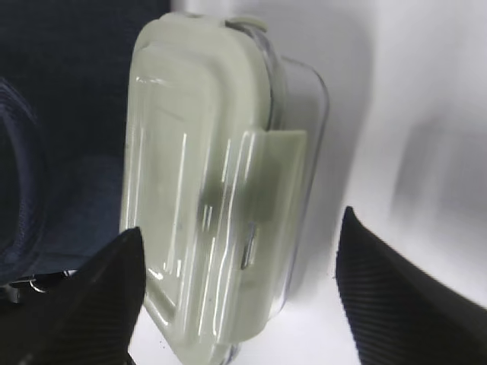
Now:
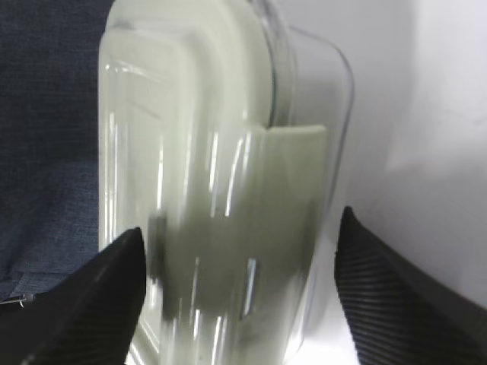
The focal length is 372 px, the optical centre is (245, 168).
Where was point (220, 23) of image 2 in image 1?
[235, 57]
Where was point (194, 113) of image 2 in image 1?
[214, 119]
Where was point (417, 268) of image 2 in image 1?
on the gripper
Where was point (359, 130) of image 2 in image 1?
[332, 135]
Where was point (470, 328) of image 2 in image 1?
on the gripper
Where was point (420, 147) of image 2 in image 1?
[374, 149]
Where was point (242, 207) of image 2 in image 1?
[246, 185]
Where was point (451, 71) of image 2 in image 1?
[396, 95]
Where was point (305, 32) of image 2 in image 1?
[293, 58]
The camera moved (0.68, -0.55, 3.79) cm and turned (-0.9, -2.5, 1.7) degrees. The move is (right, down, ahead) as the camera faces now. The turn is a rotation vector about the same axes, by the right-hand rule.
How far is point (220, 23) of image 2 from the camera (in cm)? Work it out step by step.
Match in image 1: (235, 57)
Lens distortion: small
With the camera's turn undone = (235, 57) rotated by (0.9, 2.5, -1.7) degrees = (248, 51)
Parallax in x = 248 - 220 = 28 px
Pixels from centre = 248 - 245 = 3 px
Depth = (focal length * move right - pixels from centre * move ahead) / parallax = (372 * 0.68 - 3 * 3.79) / 28 = (252.96 - 11.37) / 28 = 241.59 / 28 = 8.6 cm
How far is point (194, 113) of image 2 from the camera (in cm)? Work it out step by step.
Match in image 1: (214, 119)
Lens distortion: small
With the camera's turn undone = (214, 119) rotated by (0.9, 2.5, -1.7) degrees = (229, 114)
Parallax in x = 229 - 194 = 35 px
Pixels from centre = 229 - 245 = -16 px
Depth = (focal length * move right - pixels from centre * move ahead) / parallax = (372 * 0.68 - (-16) * 3.79) / 35 = (252.96 - (-60.64)) / 35 = 313.6 / 35 = 9.0 cm
